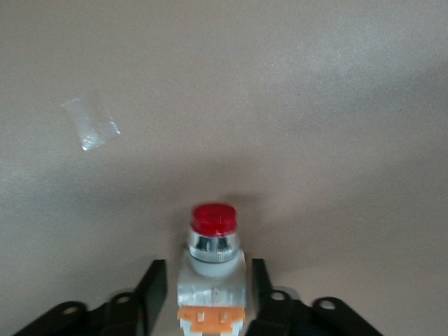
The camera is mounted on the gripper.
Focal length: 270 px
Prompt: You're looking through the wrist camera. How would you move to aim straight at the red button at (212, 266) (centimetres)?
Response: right 0.3 cm, up 1.5 cm

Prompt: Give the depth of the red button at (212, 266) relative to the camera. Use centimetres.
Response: 14.0 cm

